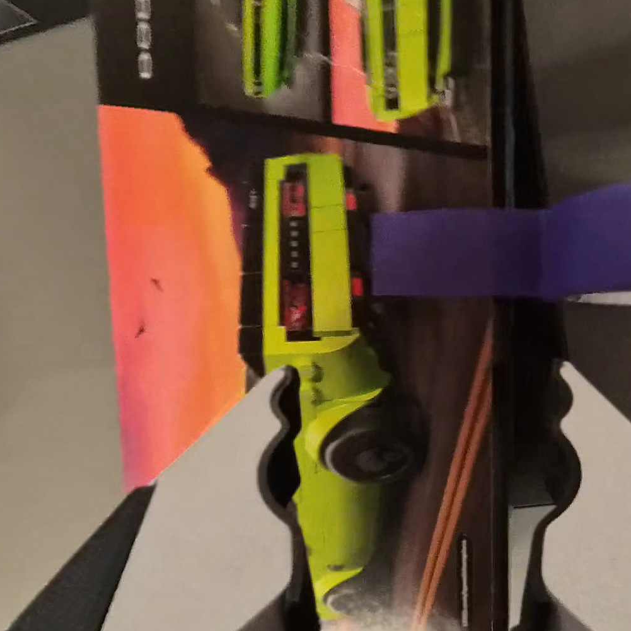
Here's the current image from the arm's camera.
i need the depth for point x=484, y=361
In mm, please. Number only.
152
Distance of point x=617, y=440 from the lens (mm)? Number only.
86
Please verify whether the lens is less than 200 millimetres from point x=373, y=285.
Yes.
Out of point x=30, y=372 and point x=427, y=225, which one is the farther away?
point x=30, y=372
